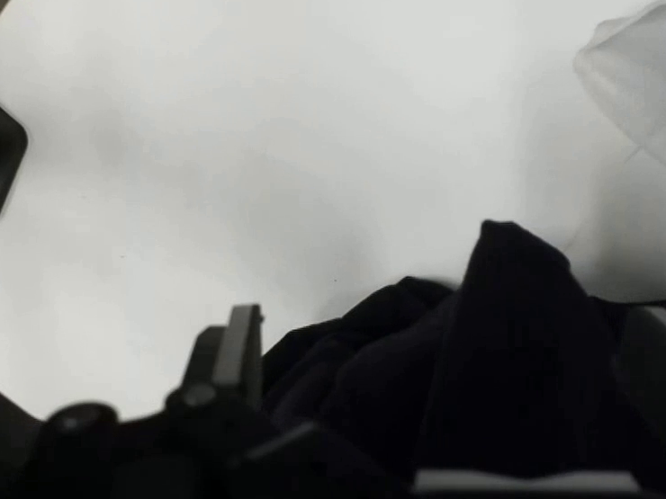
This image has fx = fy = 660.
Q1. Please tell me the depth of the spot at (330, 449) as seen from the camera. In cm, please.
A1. About 9.6 centimeters

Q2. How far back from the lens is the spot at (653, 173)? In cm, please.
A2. About 29.1 centimeters

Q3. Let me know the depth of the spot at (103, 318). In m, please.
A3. About 0.437 meters

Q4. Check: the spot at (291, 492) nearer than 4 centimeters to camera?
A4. No

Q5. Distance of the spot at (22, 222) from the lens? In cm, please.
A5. About 45.5 centimeters

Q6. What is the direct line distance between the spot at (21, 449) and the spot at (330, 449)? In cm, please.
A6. About 14.2 centimeters

